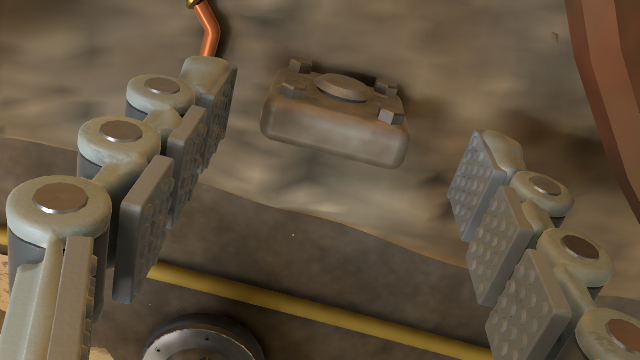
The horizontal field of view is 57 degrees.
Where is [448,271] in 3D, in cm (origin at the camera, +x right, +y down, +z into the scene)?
(9.0, 6.4, 41.2)

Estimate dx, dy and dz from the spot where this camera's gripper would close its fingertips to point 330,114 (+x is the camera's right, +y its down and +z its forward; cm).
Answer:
(-0.4, -1.3, 0.9)

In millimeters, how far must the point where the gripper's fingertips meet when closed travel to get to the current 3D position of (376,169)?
59

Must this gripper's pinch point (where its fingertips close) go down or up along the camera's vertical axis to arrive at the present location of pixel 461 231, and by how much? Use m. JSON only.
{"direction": "down", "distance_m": 0.018}

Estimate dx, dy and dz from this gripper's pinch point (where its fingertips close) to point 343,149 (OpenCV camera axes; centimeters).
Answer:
(0.0, -0.3, 1.1)

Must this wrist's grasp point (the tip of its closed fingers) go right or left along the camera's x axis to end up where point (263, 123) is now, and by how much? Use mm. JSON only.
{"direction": "left", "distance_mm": 22}

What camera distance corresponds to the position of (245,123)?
0.202 m

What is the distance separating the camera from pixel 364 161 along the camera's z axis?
163 millimetres

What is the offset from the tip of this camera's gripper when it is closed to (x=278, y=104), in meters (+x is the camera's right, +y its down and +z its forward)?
(-0.018, -0.015, 0.007)

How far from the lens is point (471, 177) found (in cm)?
15.5

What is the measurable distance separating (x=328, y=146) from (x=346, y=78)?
2.8 centimetres

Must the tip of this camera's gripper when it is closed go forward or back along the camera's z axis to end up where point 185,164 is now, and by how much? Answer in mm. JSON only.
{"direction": "back", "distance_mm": 30}

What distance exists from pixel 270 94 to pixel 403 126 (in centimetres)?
3.8

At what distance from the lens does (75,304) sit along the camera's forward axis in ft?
0.244

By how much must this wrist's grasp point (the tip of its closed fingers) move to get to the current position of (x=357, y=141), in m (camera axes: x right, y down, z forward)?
(0.004, -0.005, 0.010)

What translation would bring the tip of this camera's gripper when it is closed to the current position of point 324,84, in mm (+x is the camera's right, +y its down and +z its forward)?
(-5, -22, 19)

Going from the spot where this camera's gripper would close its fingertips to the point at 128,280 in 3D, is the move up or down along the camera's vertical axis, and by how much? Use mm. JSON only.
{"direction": "down", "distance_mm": 23}

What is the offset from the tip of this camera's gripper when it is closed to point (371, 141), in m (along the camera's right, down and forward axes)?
(0.008, -0.005, 0.010)

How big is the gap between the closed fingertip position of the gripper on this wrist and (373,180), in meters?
0.060
